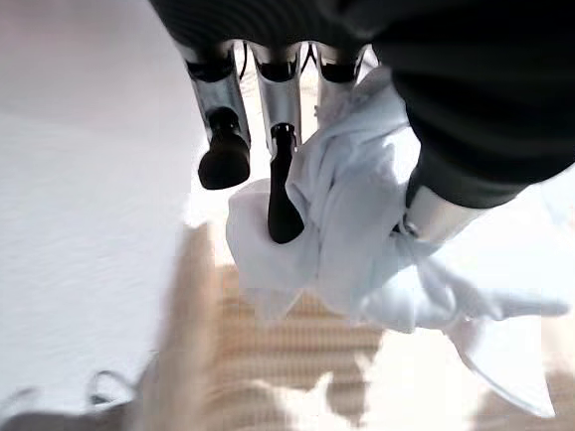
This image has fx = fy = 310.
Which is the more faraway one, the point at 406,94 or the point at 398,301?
The point at 398,301
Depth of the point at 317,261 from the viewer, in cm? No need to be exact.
13 cm
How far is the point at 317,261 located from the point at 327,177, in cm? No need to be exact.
4 cm
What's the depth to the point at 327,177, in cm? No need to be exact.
12 cm
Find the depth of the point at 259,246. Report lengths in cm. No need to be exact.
14 cm
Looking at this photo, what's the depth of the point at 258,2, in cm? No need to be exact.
6 cm
